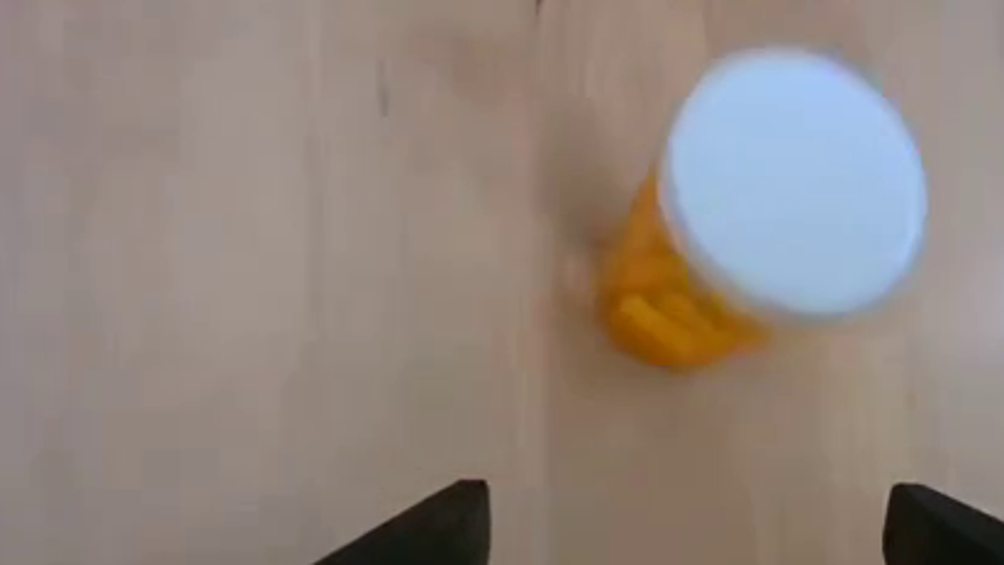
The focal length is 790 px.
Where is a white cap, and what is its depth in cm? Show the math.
Position in the image: (790, 188)
Edge pixels: (793, 49), (793, 315)
Size in pixels = 315 - 49 = 266 px
Real size ≈ 4.8 cm
Distance = focal length · real size / size in pixels = 790 · 4.8 / 266 = 14.3 cm
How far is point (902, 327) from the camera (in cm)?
21.3
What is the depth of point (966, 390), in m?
0.22
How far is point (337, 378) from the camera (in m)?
0.17
